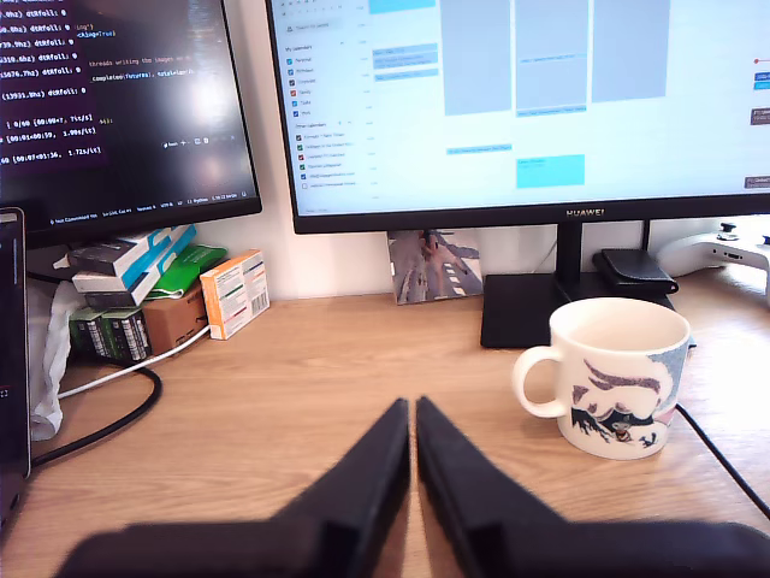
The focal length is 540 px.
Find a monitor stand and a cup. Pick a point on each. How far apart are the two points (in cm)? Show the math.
Monitor stand: at (535, 307), depth ≈ 53.6 cm
Cup: at (614, 377), depth ≈ 30.8 cm
Gap across the image ≈ 3.6 cm
Depth gap = 53.6 - 30.8 = 22.8 cm
Distance = sqrt(gap across the image^2 + depth gap^2) = sqrt(3.6^2 + 22.8^2) = 23.1 cm
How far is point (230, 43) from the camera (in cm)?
52.6
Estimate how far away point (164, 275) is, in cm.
55.1
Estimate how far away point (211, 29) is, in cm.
51.2
